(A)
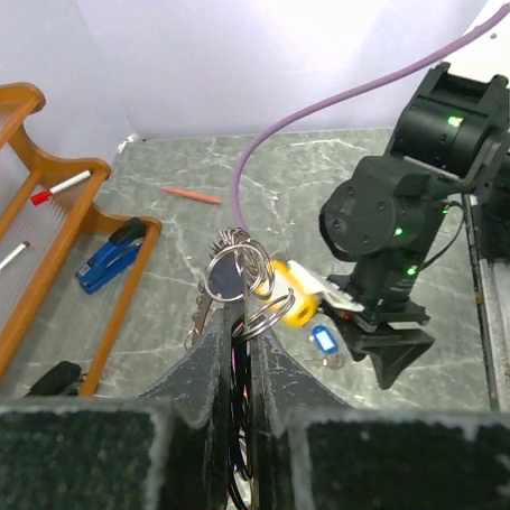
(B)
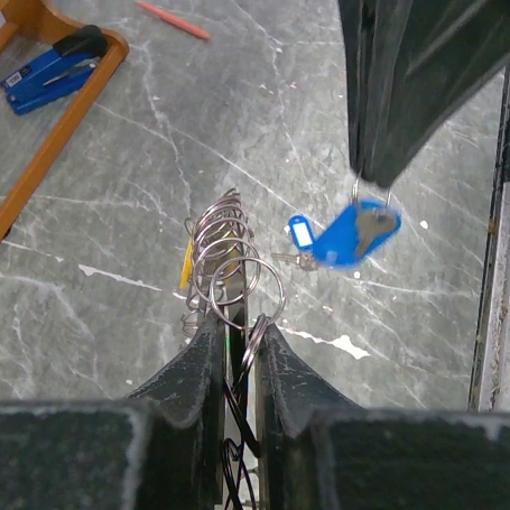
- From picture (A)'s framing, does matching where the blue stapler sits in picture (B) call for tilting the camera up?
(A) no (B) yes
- (A) no
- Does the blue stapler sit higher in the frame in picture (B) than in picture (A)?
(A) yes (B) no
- (A) yes
